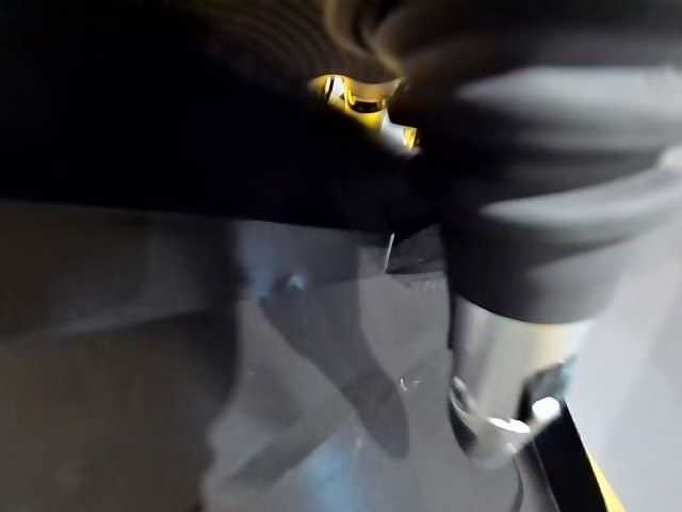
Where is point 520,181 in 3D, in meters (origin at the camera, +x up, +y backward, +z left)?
(0.016, -0.062, -0.033)

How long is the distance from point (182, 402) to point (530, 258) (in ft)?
0.325

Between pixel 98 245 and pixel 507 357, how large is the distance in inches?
4.08

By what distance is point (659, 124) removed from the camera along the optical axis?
2.05 inches

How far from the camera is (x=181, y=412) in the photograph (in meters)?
0.096

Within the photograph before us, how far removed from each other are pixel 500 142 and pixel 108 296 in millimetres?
99

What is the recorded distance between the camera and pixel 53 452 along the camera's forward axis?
8.6cm

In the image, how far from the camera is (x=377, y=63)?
0.076 meters

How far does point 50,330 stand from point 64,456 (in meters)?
0.039

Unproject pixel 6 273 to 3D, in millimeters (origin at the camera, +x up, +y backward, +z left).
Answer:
(-2, -71, 77)

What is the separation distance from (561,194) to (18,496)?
0.473ft

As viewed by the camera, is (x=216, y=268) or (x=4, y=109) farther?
(x=216, y=268)

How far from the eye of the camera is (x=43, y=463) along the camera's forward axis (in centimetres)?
8.4

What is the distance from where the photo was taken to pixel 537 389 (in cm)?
7.5

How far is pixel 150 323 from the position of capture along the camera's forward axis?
0.090m

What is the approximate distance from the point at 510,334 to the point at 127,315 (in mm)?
96

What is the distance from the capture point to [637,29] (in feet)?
0.154

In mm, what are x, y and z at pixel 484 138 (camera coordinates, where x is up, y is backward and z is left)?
(24, -62, -26)

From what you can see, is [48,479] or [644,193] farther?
[48,479]

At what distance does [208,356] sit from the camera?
10.0cm
